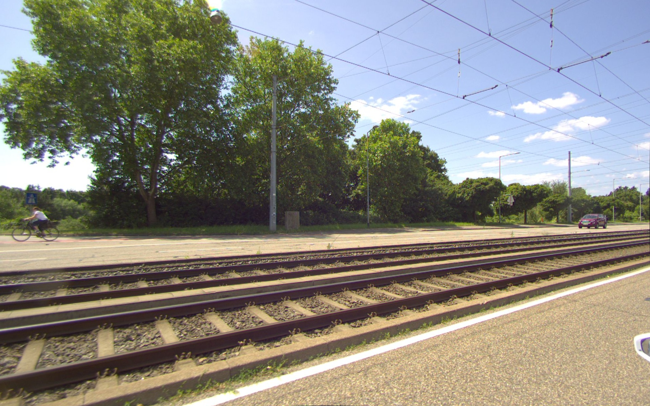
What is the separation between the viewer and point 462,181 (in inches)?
1604

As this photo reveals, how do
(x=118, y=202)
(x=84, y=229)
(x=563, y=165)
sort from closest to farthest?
(x=84, y=229) < (x=118, y=202) < (x=563, y=165)

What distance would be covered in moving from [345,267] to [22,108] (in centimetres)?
2613

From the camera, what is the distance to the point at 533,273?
809cm

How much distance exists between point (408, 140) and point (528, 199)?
24357mm

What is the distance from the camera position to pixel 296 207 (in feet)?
94.7

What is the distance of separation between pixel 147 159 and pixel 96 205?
20.7ft

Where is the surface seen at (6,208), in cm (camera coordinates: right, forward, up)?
(-3162, 3282, -31)

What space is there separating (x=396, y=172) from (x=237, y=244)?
22719 mm

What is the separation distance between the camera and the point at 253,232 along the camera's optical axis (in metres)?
24.2

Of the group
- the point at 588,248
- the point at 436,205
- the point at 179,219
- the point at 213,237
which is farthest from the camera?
the point at 436,205

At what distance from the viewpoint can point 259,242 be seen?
613 inches

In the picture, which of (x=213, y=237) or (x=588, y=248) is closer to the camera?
(x=588, y=248)

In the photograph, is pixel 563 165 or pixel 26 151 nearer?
pixel 26 151

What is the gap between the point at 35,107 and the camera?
2033 centimetres

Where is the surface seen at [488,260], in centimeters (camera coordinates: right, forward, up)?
(519, 1076, -171)

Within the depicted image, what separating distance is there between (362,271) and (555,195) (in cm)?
5574

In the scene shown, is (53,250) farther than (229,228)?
No

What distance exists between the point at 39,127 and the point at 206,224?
1316 cm

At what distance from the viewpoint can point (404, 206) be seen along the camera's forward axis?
1450 inches

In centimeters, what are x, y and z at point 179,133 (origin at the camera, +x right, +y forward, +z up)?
(-1243, 2800, 578)

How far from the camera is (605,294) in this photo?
6.05 metres

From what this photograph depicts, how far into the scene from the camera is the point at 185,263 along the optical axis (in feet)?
28.4
